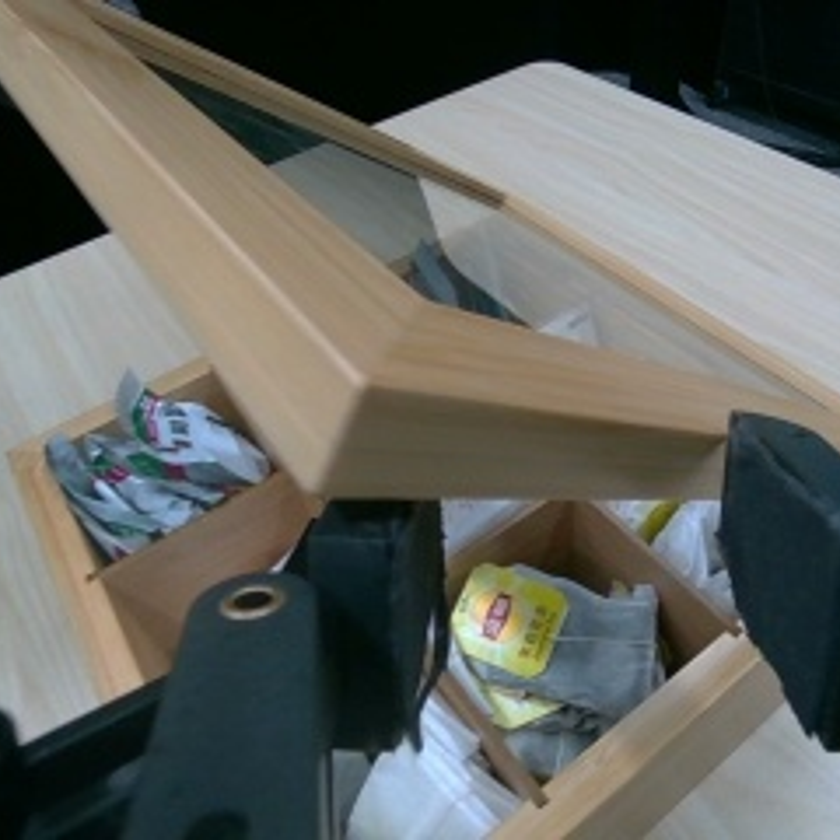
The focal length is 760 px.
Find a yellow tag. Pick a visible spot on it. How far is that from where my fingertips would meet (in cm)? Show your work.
Where the fingertips would meet: pixel (576, 463), depth ≈ 11.2 cm
Yellow tag: pixel (509, 610), depth ≈ 23.1 cm
Forward = object depth - fingertip depth = 23.1 - 11.2 = 11.9 cm
Right of the fingertips ≈ -1.1 cm
Down from the fingertips ≈ 5.2 cm
Straight-line distance = √(forward² + right² + down²) = √(11.9² + (-1.1)² + 5.2²) = 13.0 cm
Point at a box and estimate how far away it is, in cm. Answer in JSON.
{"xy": [656, 757], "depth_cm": 19.1}
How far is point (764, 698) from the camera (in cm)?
24.0
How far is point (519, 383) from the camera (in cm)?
8.5
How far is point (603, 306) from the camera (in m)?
0.318
